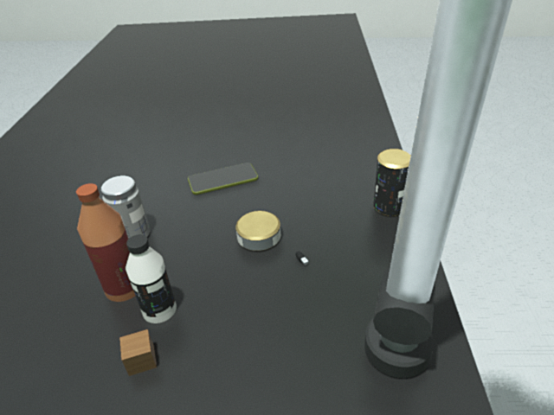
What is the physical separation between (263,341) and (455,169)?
403mm

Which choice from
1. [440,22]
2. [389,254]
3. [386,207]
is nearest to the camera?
[440,22]

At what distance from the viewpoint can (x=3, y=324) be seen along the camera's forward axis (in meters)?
0.76

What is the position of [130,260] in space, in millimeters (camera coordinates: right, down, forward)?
(-218, 79, 681)

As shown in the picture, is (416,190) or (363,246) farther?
(363,246)

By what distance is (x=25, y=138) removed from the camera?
128.2cm

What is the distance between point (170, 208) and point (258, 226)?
0.23 m

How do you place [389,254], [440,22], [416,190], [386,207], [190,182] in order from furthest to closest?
[190,182], [386,207], [389,254], [416,190], [440,22]

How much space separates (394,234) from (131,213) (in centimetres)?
49.9

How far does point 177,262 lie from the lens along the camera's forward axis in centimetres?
85.5

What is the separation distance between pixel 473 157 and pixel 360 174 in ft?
5.02

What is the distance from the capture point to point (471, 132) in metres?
0.43

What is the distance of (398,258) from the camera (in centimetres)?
54.6

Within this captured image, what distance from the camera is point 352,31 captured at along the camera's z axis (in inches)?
72.99

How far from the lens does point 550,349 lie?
1.45 metres

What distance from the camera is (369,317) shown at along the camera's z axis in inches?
28.74

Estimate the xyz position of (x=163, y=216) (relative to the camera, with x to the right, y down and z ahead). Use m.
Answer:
(-0.240, 0.019, 0.967)

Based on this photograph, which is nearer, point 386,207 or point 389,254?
point 389,254

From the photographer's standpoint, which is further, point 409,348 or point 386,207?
point 386,207

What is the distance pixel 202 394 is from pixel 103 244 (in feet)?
0.89

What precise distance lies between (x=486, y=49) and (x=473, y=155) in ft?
7.05

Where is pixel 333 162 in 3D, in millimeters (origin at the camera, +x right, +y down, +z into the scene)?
(135, -106, 1093)

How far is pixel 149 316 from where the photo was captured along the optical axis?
0.74 meters
